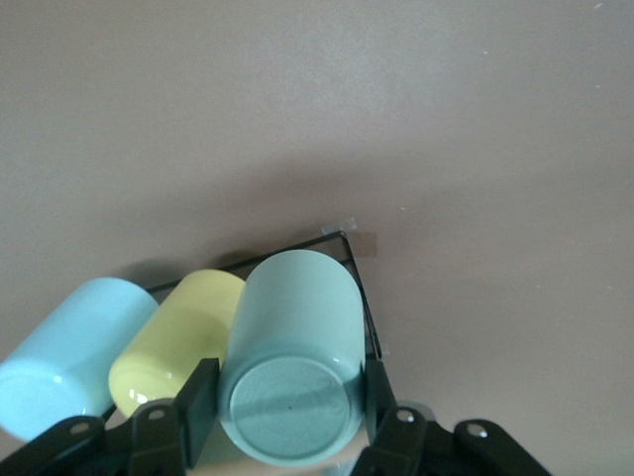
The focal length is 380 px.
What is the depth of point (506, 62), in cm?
30.3
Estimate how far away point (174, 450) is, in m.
0.093
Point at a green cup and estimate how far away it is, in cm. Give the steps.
Location: (295, 367)
Endpoints: (226, 354), (364, 361)
Apparent size = sqrt((364 - 226)^2 + (361 - 354)^2) = 138 px
Actual size ≈ 5.2 cm
Distance = focal length * actual size / apparent size = 380 * 5.2 / 138 = 14.3 cm
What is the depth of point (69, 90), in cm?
30.7
